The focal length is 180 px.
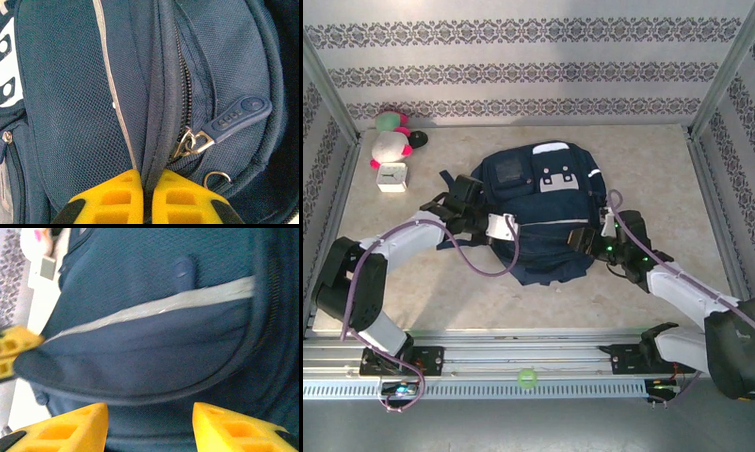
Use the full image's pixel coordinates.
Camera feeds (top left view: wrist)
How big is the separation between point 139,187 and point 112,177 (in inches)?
1.45

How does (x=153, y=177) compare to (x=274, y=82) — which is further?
(x=274, y=82)

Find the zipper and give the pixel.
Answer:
[186, 93]

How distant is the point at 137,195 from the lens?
0.067 meters

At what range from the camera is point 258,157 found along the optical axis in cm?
9.9

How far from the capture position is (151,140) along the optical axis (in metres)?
0.083

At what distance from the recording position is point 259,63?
0.103 m

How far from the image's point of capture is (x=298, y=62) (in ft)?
0.340

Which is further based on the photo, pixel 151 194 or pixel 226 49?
pixel 226 49

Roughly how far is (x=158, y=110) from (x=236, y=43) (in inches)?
2.48

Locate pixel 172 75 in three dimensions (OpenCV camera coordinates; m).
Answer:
(0.011, -0.017, 0.080)

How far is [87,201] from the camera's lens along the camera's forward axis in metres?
0.063

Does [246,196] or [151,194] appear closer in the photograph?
[151,194]

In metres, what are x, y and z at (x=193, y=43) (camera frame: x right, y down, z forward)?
(0.026, -0.038, 0.100)

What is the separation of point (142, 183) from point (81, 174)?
0.051 m

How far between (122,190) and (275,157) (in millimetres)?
90

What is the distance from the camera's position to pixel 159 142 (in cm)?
7.9

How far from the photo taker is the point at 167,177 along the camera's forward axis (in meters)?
0.082
